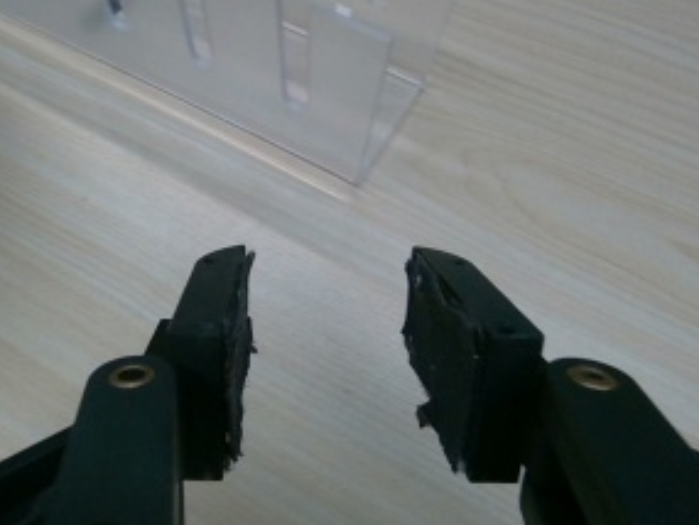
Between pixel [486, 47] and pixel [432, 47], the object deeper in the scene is pixel [486, 47].
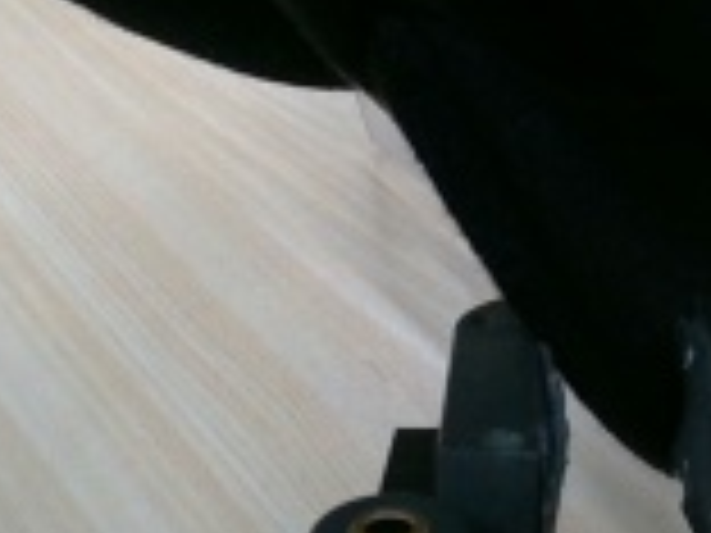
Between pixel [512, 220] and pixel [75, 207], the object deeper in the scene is pixel [75, 207].
